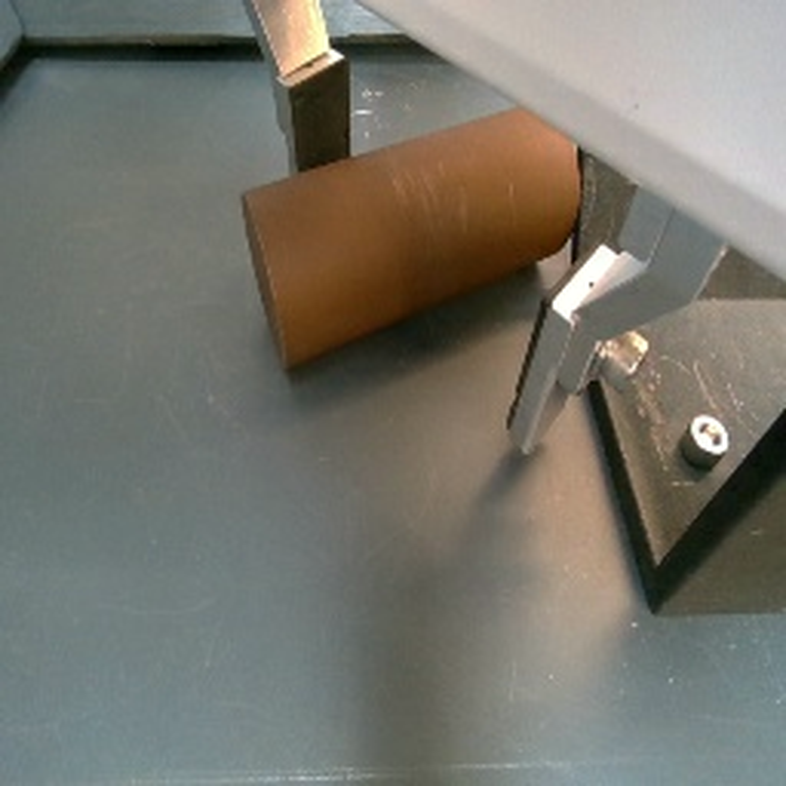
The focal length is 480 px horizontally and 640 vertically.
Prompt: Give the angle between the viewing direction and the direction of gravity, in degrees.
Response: 39 deg

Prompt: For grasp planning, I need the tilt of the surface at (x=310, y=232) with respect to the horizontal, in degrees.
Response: 31 deg

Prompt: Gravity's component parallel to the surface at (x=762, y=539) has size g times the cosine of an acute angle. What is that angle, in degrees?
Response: 1 deg

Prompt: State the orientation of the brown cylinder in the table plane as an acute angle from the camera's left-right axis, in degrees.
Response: 24 deg

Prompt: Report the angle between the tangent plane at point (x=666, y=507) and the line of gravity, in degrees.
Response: 89 deg

